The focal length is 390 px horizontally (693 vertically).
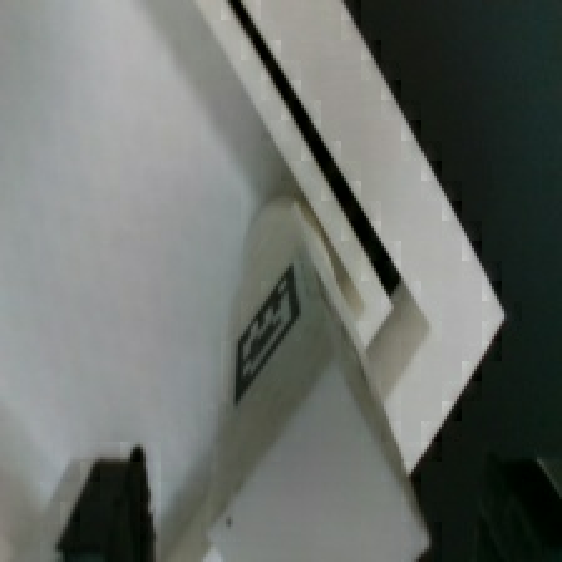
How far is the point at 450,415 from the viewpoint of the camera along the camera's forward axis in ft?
0.604

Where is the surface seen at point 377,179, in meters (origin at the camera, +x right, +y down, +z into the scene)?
(0.030, -0.018, 0.130)

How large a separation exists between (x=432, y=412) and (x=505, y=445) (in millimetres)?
68

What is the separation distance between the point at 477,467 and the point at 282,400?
6.01 inches

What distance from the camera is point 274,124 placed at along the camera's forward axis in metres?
0.126

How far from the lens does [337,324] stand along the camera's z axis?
8.8cm

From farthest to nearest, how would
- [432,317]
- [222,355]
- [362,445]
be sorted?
[222,355], [432,317], [362,445]

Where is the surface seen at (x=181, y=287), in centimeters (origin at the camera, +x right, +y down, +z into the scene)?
(-4.2, 0.2, 16.1)

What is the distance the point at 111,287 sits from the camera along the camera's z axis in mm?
159

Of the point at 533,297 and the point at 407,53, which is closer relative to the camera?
the point at 407,53

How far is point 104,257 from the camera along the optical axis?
0.514ft

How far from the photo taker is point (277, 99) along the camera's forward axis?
12.4 centimetres

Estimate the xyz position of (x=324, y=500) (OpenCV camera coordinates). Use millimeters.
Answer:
(7, 23, 73)

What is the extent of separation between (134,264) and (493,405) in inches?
6.42

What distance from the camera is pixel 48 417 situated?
167 millimetres

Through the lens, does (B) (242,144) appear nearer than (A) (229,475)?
No

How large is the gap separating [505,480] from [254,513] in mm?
48

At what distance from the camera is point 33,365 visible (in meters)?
0.162

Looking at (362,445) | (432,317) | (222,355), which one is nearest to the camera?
(362,445)

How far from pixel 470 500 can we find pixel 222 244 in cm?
13.9

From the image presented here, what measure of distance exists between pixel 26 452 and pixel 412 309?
16.3 cm

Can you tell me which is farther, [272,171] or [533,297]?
[533,297]

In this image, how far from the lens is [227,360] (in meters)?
0.113
